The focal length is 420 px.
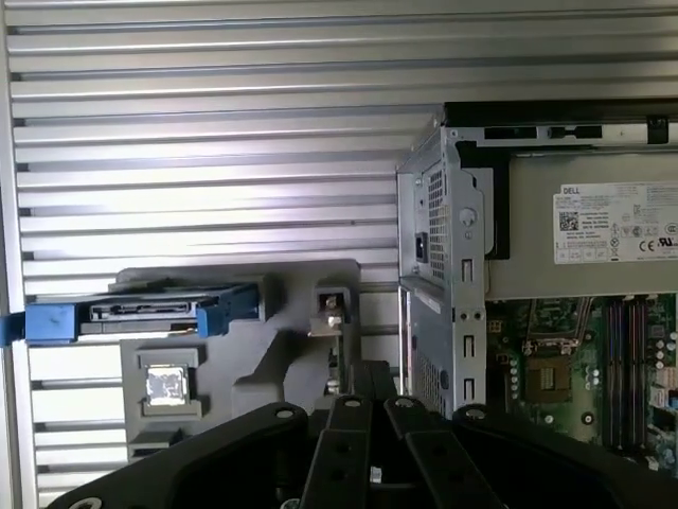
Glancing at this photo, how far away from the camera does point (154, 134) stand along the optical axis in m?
0.372

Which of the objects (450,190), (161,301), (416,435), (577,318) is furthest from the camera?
(577,318)

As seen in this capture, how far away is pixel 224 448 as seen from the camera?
3.66 inches

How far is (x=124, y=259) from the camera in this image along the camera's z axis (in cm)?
37.7

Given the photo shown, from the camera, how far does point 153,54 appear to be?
1.210 feet

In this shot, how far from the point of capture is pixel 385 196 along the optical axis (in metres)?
0.377

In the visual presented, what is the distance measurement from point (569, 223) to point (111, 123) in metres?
0.374

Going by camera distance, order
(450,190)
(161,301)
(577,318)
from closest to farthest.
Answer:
1. (450,190)
2. (161,301)
3. (577,318)

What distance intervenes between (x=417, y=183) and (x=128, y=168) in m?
0.256

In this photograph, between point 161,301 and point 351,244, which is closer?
point 161,301

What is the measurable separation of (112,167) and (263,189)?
0.450ft

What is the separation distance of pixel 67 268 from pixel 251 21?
0.278 metres

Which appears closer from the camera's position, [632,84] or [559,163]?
[559,163]

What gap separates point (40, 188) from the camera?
1.231 feet

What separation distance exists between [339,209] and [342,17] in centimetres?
17.0

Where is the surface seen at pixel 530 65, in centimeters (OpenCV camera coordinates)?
(17.1, -17.4, 37.2)

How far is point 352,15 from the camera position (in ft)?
1.209

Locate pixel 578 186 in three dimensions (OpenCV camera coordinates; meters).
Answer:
(0.128, -0.039, 0.222)

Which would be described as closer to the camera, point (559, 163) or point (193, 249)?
point (559, 163)

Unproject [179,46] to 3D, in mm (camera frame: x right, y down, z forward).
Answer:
(-143, -189, 369)

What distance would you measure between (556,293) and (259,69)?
11.93 inches

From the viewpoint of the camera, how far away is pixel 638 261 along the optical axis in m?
0.224

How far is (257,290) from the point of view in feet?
1.115
